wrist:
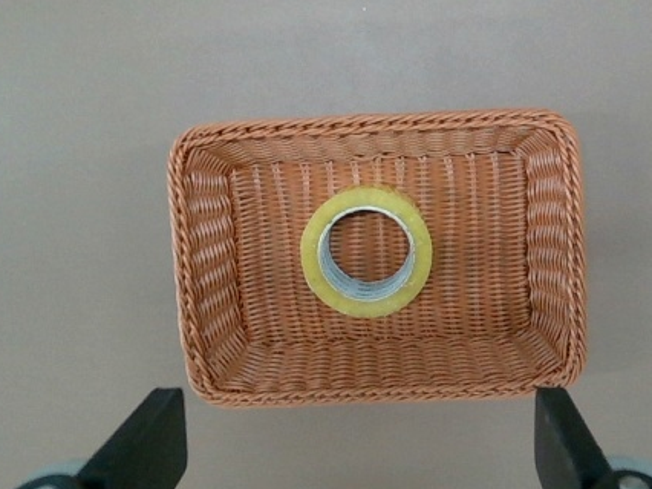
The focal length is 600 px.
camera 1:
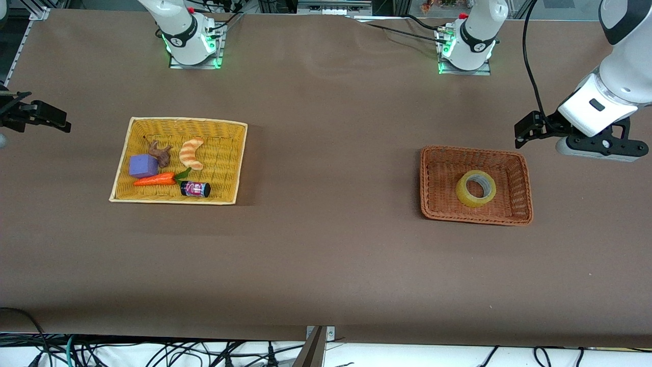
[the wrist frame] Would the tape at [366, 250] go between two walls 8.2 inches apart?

Yes.

